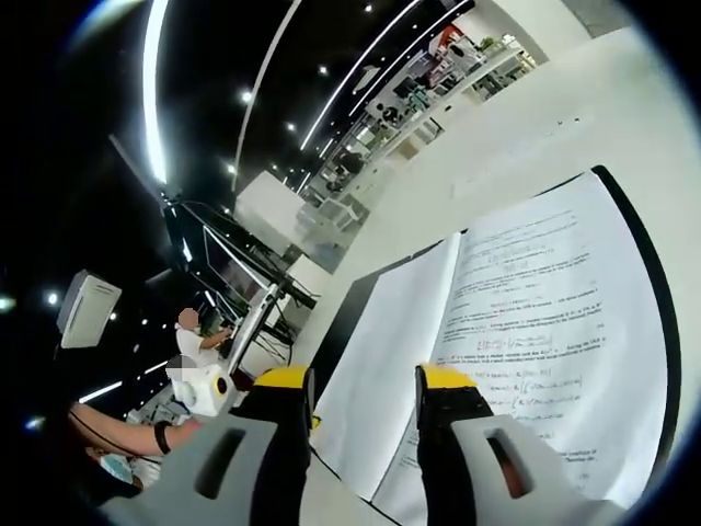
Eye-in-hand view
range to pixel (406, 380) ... 0.2 m.
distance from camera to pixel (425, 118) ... 1.9 m.
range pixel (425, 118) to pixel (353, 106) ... 3.8 m.
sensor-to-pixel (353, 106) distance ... 4.7 m.
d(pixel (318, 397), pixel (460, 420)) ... 0.3 m.
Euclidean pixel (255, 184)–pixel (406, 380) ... 5.1 m.
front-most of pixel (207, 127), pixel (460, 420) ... Pixel (460, 420).
